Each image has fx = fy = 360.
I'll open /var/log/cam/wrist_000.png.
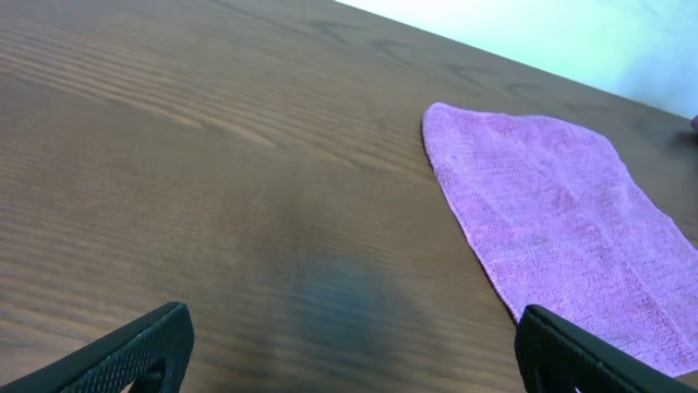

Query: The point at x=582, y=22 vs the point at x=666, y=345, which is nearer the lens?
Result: The point at x=666, y=345.
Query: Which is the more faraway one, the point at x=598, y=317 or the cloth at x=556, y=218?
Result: The cloth at x=556, y=218.
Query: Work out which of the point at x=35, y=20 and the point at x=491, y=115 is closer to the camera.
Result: The point at x=35, y=20.
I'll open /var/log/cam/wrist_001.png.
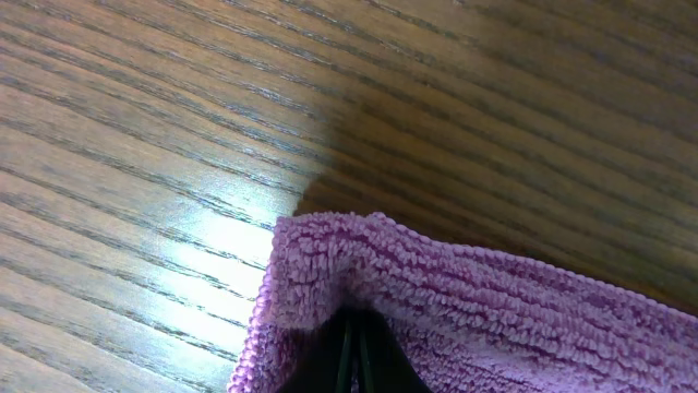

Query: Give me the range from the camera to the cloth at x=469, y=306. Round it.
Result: 0.08 metres.
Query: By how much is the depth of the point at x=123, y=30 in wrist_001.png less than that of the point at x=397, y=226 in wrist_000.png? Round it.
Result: 0.21 metres.
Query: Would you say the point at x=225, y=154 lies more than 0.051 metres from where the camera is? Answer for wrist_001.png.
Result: Yes.
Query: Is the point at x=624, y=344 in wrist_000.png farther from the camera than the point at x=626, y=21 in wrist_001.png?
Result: Yes.
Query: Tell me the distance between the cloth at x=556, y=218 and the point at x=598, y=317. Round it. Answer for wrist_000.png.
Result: 0.10 metres.
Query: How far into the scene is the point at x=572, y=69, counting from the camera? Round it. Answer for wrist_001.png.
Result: 0.08 metres.
